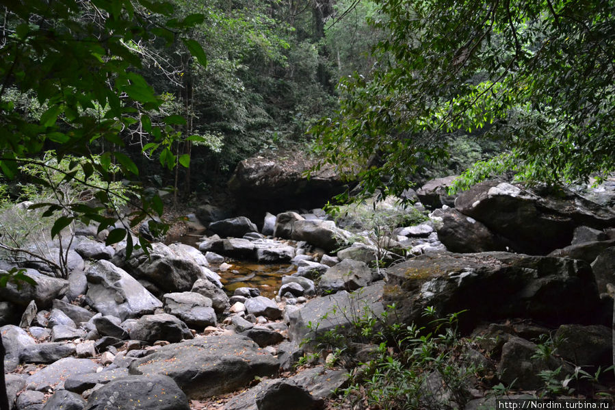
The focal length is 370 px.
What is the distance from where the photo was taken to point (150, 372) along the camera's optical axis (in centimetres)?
375

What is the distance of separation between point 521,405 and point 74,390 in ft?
13.2

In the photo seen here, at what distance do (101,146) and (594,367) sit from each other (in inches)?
590

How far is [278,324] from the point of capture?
244 inches

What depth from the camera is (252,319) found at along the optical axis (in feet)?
21.2

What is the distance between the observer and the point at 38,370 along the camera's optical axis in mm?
4270

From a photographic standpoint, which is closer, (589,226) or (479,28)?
(479,28)

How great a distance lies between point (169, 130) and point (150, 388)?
2.70 m

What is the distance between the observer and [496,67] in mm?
2953

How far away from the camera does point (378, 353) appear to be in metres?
3.31

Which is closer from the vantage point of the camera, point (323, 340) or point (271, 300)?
point (323, 340)

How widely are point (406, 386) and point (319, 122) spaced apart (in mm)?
2058

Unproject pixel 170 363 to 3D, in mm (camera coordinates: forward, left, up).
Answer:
(3984, 1487, -1717)

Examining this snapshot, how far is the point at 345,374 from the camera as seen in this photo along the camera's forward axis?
3.12m

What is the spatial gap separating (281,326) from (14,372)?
3482 millimetres

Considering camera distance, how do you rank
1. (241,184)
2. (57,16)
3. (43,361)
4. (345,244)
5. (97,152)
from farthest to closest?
(241,184) → (97,152) → (345,244) → (43,361) → (57,16)

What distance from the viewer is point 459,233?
26.7ft

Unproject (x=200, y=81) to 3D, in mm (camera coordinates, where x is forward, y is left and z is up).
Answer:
(14781, 4303, 4964)

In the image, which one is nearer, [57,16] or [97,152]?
[57,16]

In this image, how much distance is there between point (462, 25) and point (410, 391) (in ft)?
8.72

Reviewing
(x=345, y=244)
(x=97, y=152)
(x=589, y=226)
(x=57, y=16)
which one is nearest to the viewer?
(x=57, y=16)

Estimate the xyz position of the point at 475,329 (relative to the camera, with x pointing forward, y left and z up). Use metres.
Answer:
(3.47, -1.58, -1.18)

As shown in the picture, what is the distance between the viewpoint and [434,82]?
2701mm
